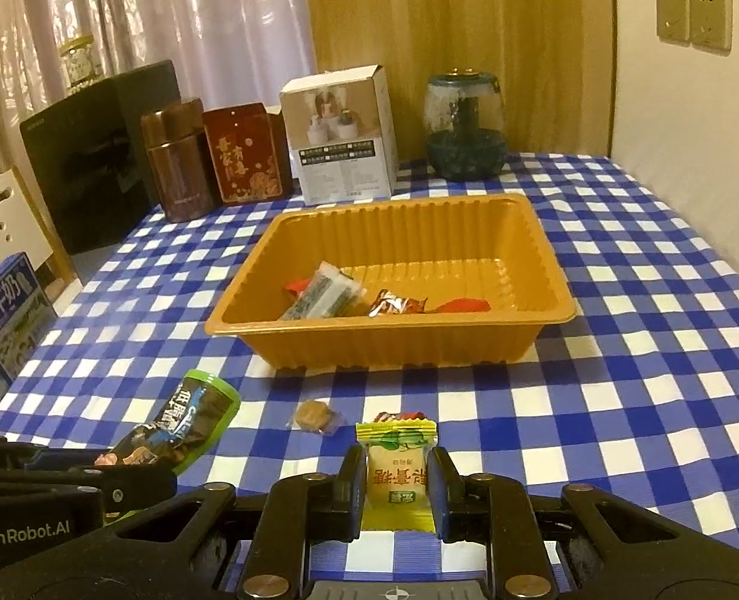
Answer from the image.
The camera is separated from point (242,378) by 369 millimetres.
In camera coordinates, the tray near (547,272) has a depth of 321 millimetres.
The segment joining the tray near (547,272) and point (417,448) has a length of 230 millimetres.
